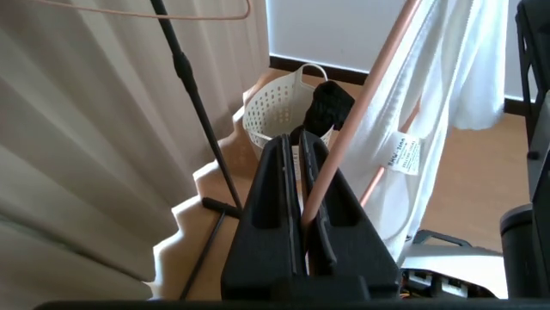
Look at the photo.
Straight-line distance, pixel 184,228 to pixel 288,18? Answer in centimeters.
~113.6 cm
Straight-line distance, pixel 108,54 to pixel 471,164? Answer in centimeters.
~143.3 cm
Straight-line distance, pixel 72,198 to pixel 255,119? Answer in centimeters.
~76.7 cm
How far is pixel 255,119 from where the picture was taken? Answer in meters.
The depth is 1.267 m.
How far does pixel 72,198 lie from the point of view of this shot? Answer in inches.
Approximately 27.0 in.
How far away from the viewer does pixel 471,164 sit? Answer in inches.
Looks like 48.8 in.
